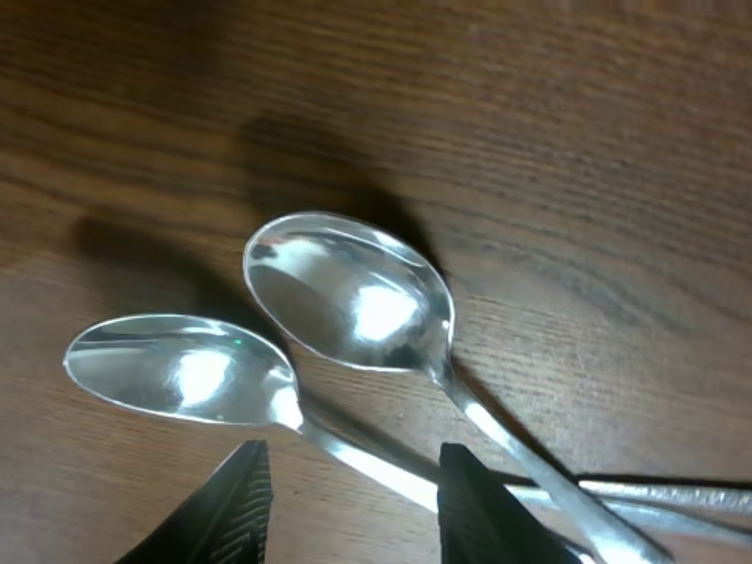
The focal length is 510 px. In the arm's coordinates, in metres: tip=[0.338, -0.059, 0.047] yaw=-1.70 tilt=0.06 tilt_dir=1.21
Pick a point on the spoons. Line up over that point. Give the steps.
Spoons: pixel (353, 306)
Spot straight below the gripper: (359, 330)
Gap right in the image ≈ -0.002 m
Gap up in the image ≈ 0.008 m
Image right, in the arm's axes = (cos(yaw), sin(yaw)) = (cos(-1.70), sin(-1.70)) = (-0.129, -0.992)
Image up, in the arm's axes = (-sin(yaw), cos(yaw)) = (0.992, -0.129)
Move = gap right × image right + gap up × image up = -0.002 × (-0.129, -0.992) + 0.008 × (0.992, -0.129) = (0.008, 0.001) m
Target = tip + move = (0.338, -0.059) + (0.008, 0.001) = (0.346, -0.058) m
Length of the move = √(0.008² + 0.001²) = 0.008 m
Lined up to begin with (within 0.02 m)? 0.008 < 0.02, so yes
